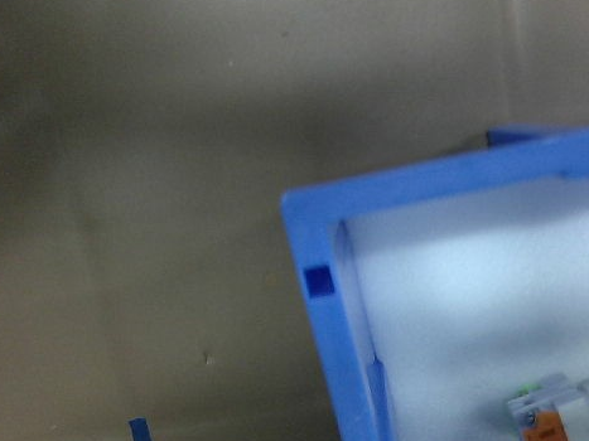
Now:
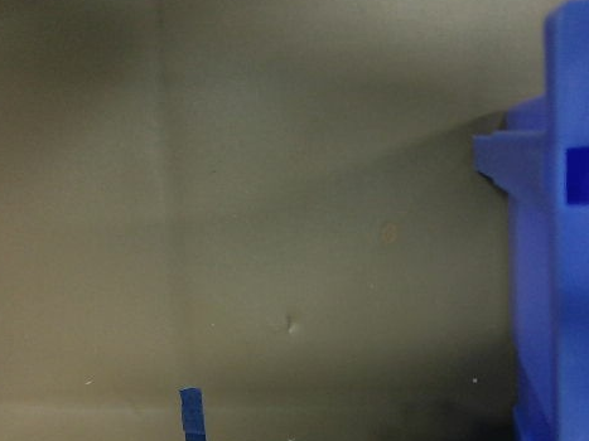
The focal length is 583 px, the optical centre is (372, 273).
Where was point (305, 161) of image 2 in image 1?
[196, 234]
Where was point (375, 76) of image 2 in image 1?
[237, 164]
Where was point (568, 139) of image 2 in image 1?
[302, 263]
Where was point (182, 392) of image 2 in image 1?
[131, 423]
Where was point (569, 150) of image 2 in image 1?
[304, 269]
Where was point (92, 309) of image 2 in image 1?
[47, 370]
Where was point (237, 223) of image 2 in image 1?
[151, 288]
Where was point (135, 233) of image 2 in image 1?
[71, 307]
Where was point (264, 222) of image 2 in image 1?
[172, 284]
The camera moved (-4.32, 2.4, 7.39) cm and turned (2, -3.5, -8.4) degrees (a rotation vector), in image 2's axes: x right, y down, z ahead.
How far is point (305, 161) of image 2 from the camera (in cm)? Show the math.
In image 1: (196, 234)
Lens distortion: small
Without the rotation = (196, 234) rotated by (-2, 3.5, 8.4) degrees = (240, 233)
Disparity in y = 233 - 161 = 72 px
Pixels from centre = 233 - 273 = -40 px
Depth = (focal length * move down - pixels from centre * move ahead) / disparity = (583 * 2.4 - (-40) * 7.39) / 72 = (1399.2 - (-295.6)) / 72 = 1694.8 / 72 = 23.5 cm
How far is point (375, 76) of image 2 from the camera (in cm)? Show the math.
In image 1: (237, 164)
Lens distortion: small
Without the rotation = (237, 164) rotated by (-2, 3.5, 8.4) degrees = (290, 170)
Disparity in y = 170 - 76 = 94 px
Pixels from centre = 170 - 273 = -103 px
Depth = (focal length * move down - pixels from centre * move ahead) / disparity = (583 * 2.4 - (-103) * 7.39) / 94 = (1399.2 - (-761.17)) / 94 = 2160.37 / 94 = 23.0 cm
